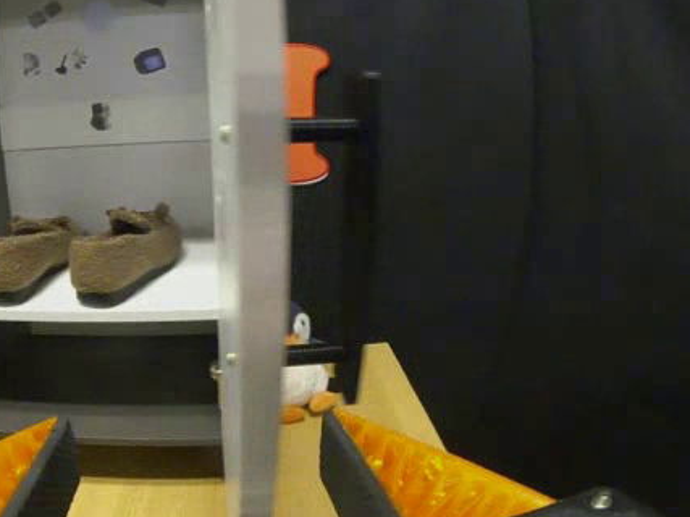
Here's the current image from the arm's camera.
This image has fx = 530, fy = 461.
distance camera the point at (445, 204)
108.3 cm
Of the two, the point at (315, 291) and the point at (29, 58), which one is farther back?
the point at (315, 291)
Is the point at (162, 15) or the point at (315, 243) the nearer one?
the point at (162, 15)
Given the point at (538, 343) and the point at (96, 15), return the one closer to the camera.
the point at (96, 15)
How distant is the point at (162, 15) from the point at (315, 243)?
58.6 cm
